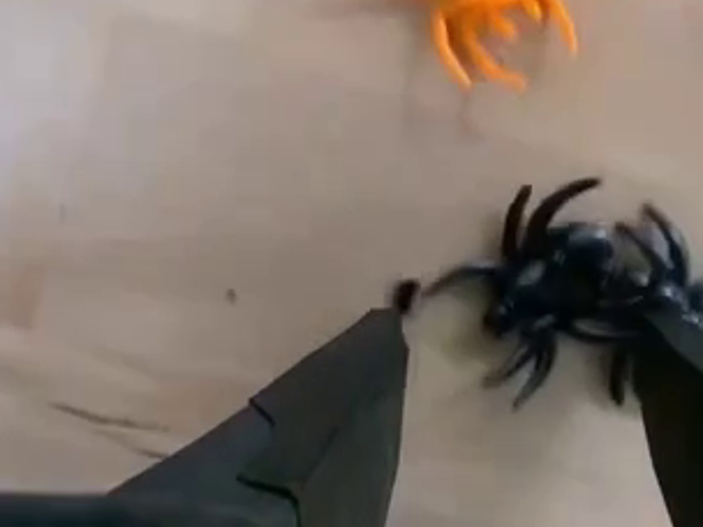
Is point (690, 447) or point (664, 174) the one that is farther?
point (664, 174)

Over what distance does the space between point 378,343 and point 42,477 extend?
0.174 feet

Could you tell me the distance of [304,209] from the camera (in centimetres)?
10.3

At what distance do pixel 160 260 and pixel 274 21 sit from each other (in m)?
0.035

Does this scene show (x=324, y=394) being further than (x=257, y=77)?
No

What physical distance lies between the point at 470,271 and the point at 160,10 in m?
0.053

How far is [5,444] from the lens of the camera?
4.32 inches

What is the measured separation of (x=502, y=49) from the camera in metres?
0.099

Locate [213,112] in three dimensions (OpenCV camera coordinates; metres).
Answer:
(-0.017, -0.020, 0.100)

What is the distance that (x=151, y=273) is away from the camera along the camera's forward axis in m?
0.105

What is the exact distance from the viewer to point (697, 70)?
0.329 ft

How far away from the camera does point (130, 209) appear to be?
0.337 ft

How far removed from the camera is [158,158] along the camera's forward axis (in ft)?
0.332

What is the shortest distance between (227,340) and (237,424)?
0.036 m

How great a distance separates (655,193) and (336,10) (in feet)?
0.171

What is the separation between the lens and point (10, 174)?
10.1 centimetres

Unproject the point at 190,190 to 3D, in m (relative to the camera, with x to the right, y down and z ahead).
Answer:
(-0.021, -0.010, 0.102)

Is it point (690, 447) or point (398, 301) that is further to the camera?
point (398, 301)

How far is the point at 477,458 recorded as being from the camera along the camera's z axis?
0.113 m

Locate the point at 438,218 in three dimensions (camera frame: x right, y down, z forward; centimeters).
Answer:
(1.2, -0.6, 10.4)
